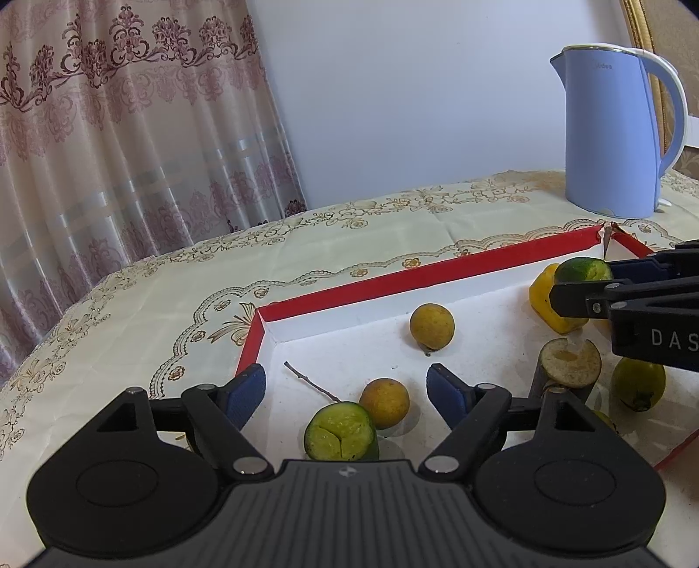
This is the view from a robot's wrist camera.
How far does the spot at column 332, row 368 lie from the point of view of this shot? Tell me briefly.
21.2 cm from the camera.
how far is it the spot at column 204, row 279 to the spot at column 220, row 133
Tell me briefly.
About 79.9 cm, straight-line.
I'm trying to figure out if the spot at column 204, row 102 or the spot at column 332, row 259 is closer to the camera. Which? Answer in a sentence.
The spot at column 332, row 259 is closer.
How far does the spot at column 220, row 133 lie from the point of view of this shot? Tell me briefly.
96.4 cm.
